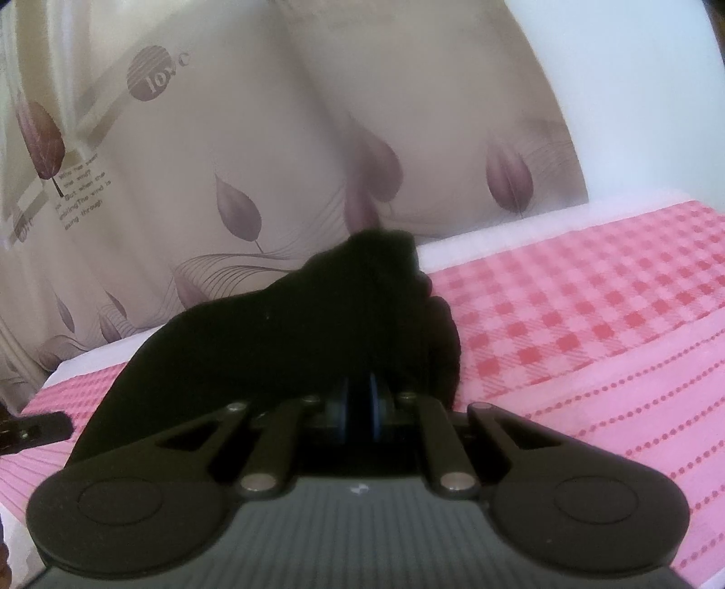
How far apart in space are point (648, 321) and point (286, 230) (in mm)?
399

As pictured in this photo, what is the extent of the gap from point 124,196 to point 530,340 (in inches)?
21.33

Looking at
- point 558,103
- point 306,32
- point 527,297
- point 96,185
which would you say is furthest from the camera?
point 96,185

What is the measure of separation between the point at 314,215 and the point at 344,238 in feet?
0.157

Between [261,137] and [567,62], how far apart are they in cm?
41.1

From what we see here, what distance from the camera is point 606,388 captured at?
12.8 centimetres

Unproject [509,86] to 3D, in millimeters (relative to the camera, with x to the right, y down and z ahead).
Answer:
(174, -253, 311)

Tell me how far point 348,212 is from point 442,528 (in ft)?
1.279

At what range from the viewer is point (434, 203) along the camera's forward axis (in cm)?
36.6

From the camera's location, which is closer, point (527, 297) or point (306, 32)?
point (527, 297)

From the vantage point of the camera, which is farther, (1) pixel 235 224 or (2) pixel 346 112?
(1) pixel 235 224

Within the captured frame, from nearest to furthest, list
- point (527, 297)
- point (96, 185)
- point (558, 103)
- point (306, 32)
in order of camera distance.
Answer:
point (527, 297) < point (306, 32) < point (558, 103) < point (96, 185)

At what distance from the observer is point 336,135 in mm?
352

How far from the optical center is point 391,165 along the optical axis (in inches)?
13.66

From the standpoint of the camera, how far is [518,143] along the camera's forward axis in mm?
342

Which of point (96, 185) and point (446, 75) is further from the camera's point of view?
point (96, 185)

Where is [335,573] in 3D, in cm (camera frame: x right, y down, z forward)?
(-0.3, 3.7, 3.5)

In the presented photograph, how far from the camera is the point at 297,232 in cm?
42.6

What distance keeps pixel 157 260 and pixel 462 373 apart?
0.472m

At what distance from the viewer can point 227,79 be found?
0.333 m

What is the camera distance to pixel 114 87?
0.320 meters

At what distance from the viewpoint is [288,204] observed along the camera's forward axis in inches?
16.14

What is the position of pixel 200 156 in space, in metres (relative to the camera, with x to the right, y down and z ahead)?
(-0.212, -0.193, 0.382)
